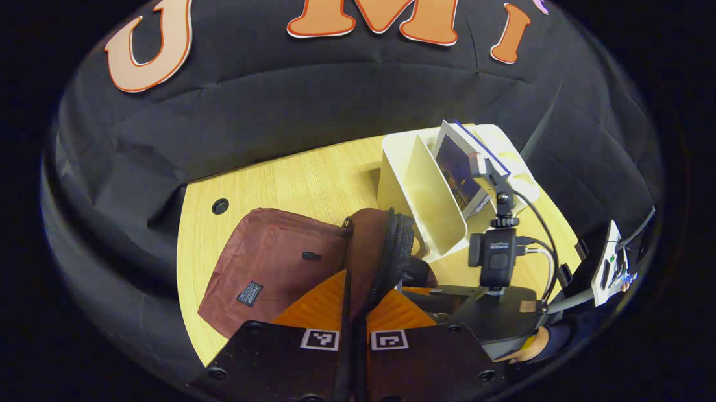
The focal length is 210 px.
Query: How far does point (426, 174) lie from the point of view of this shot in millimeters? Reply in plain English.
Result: Its depth is about 404 millimetres.
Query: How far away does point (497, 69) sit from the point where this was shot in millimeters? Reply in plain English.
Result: I'd estimate 413 millimetres.
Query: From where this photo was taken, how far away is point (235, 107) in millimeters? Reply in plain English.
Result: It's about 339 millimetres away.
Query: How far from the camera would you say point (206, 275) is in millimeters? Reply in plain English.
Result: The depth is 354 millimetres.
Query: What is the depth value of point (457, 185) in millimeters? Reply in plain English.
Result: Its depth is about 354 millimetres.
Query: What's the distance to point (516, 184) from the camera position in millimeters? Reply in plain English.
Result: Maybe 374 millimetres.
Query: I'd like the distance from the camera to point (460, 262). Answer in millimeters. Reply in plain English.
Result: It's 402 millimetres away.
